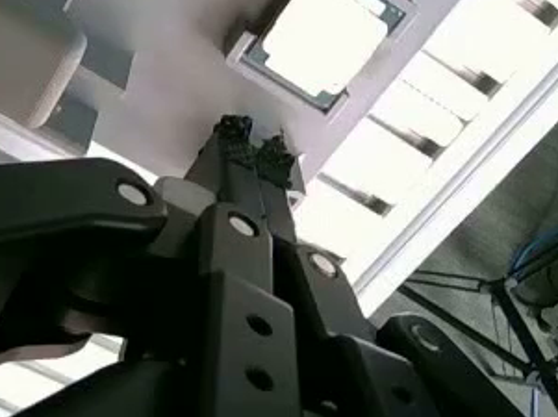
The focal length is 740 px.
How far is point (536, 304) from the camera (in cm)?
145.2
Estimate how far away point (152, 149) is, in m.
0.362
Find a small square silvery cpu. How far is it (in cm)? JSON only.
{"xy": [334, 15], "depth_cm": 30.8}
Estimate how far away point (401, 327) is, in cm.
12.0
